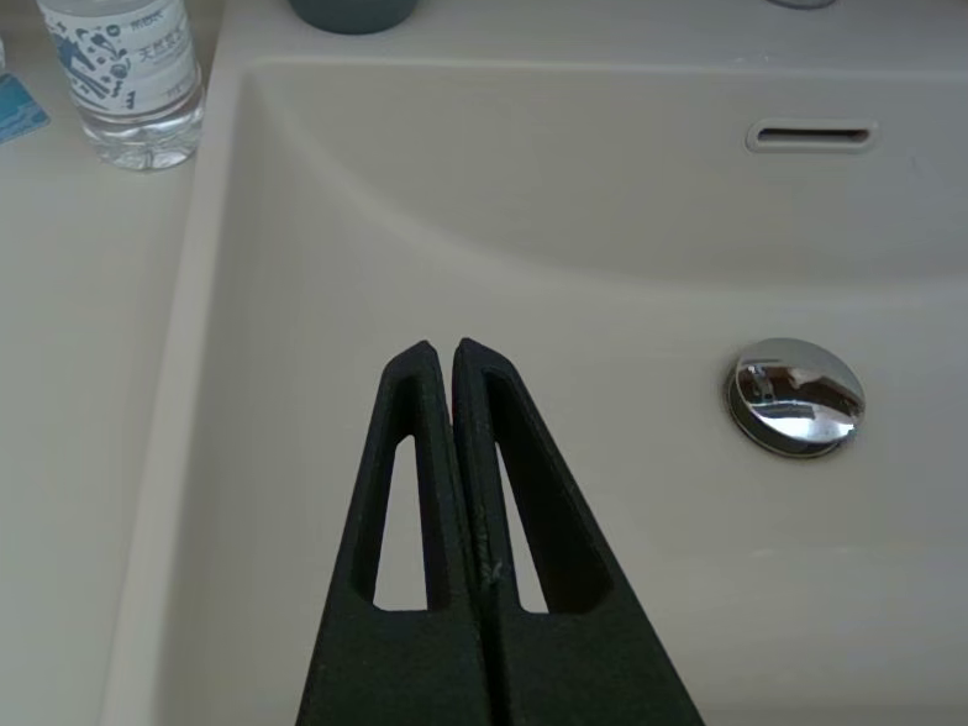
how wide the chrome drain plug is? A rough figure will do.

3 inches

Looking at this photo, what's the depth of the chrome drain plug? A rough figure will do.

16 inches

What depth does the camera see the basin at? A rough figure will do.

18 inches

